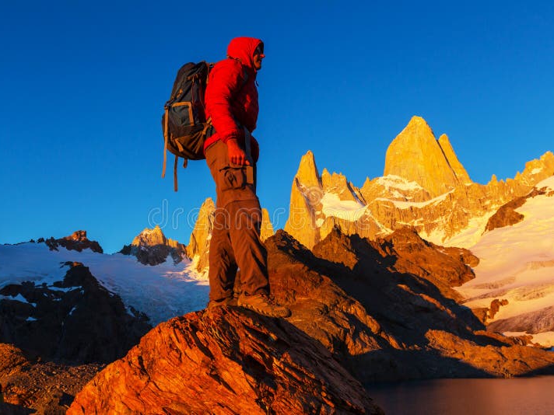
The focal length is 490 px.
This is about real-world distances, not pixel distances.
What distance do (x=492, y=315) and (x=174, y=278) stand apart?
46.9 m

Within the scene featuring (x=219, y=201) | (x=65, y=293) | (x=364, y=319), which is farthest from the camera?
(x=65, y=293)

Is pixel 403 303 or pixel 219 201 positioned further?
pixel 403 303

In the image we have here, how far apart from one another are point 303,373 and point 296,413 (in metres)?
0.44

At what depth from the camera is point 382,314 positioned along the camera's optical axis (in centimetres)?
3871

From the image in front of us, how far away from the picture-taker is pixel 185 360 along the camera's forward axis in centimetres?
388

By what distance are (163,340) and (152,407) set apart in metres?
0.52

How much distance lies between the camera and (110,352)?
4425 centimetres

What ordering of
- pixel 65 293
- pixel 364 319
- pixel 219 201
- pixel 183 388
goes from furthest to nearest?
pixel 65 293, pixel 364 319, pixel 219 201, pixel 183 388

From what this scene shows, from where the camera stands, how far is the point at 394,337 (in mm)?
33072

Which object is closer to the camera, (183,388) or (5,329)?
(183,388)

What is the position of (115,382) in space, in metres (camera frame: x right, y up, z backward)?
(-1.35, -1.46, -4.07)

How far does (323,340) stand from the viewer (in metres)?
25.7

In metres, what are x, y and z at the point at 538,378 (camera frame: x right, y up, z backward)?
(16.11, -10.56, -30.75)

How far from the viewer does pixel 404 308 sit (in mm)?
44347

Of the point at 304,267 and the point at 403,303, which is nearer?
the point at 304,267

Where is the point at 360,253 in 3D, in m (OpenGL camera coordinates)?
(10.50, -5.82, -62.27)

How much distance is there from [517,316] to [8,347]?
6985cm

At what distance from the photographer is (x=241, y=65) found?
507cm

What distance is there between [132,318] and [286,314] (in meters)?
50.4

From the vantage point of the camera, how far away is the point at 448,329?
146ft

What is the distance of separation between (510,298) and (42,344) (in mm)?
65513

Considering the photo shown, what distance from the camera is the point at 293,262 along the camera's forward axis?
35.9m
